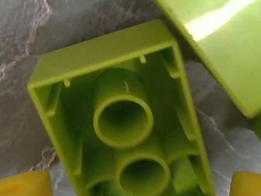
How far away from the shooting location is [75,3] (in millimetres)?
84

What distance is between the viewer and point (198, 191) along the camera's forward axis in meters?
0.101

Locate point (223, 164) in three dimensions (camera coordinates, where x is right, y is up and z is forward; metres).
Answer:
(0.030, -0.021, 0.111)

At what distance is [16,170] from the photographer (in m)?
0.104

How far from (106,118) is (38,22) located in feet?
0.099

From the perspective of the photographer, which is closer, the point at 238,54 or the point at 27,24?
the point at 238,54

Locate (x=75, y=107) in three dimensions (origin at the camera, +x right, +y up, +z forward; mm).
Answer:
(-14, -2, 90)

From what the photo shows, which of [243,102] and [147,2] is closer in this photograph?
[243,102]

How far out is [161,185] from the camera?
0.275 feet

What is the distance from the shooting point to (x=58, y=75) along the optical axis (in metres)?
0.068

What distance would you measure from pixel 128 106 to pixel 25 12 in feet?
0.115

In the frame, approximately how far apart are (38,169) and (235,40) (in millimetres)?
72

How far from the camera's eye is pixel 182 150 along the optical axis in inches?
3.39

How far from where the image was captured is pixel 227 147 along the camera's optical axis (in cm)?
10.8

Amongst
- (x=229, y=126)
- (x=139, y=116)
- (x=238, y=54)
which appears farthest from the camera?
(x=229, y=126)

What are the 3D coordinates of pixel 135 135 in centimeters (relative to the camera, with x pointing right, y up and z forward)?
(0.1, -0.9, 7.9)

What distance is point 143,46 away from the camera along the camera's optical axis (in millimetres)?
70

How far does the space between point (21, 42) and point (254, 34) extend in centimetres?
5.8

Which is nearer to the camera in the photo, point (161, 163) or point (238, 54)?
point (238, 54)

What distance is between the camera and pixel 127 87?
0.249 feet

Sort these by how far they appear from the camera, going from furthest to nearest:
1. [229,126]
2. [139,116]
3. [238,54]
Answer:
[229,126] → [139,116] → [238,54]

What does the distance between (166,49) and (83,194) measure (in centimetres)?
4.1
